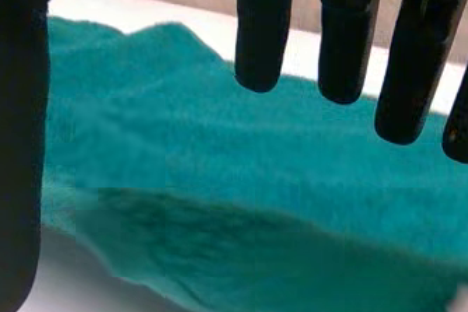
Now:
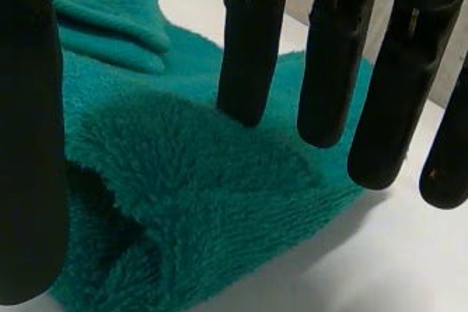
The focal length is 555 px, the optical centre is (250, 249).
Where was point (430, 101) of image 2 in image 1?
[374, 46]
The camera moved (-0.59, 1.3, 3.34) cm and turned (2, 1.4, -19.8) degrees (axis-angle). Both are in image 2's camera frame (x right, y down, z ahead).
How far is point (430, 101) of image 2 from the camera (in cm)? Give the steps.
In image 1: (374, 46)
Lens distortion: small
Without the rotation = (374, 46) rotated by (-2, -1.4, 19.8) degrees = (416, 119)
Disparity in y = 119 - 101 = 18 px
Pixels from centre = 119 - 249 = -130 px
Depth = (focal length * move down - pixels from centre * move ahead) / disparity = (555 * 1.3 - (-130) * 3.34) / 18 = (721.5 - (-434.2)) / 18 = 1155.7 / 18 = 64.2 cm
